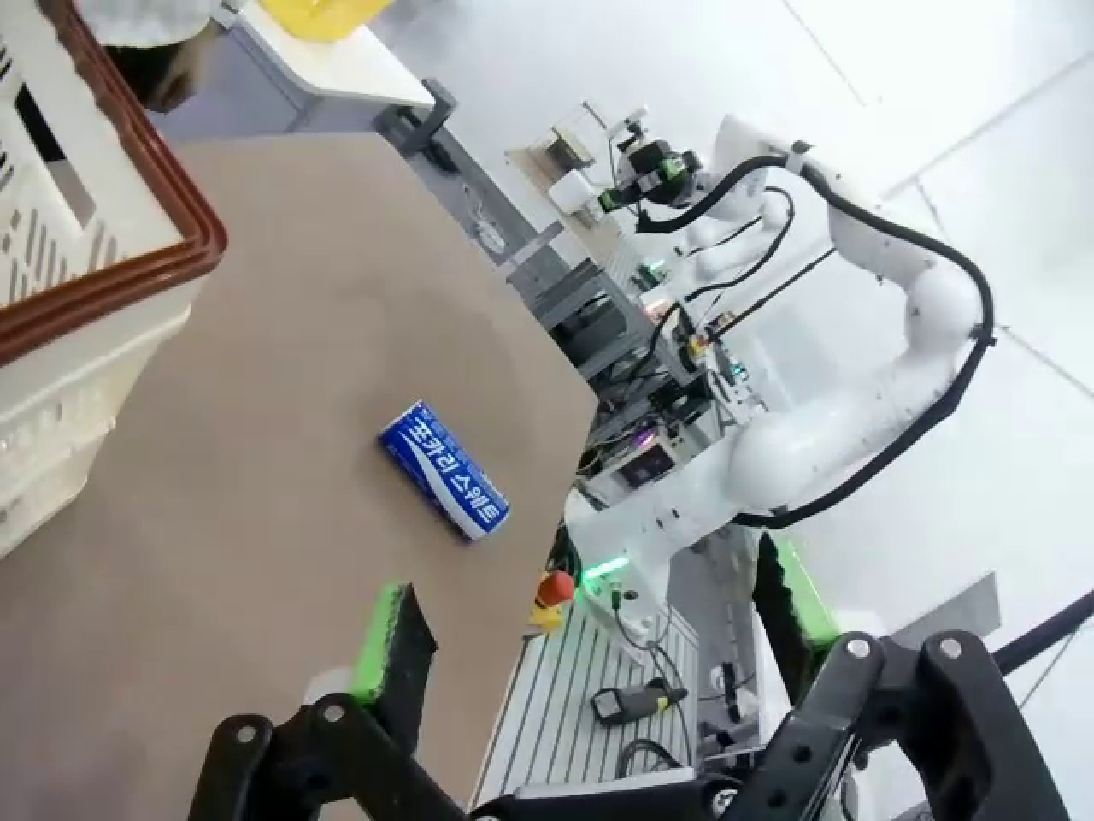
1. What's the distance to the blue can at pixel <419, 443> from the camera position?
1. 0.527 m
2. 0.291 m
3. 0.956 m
1
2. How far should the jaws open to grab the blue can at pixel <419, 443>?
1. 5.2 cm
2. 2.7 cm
1
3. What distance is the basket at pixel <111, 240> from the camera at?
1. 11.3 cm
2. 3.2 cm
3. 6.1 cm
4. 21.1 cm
4
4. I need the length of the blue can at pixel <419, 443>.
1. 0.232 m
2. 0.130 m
2
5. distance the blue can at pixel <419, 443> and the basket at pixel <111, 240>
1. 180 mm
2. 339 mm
2
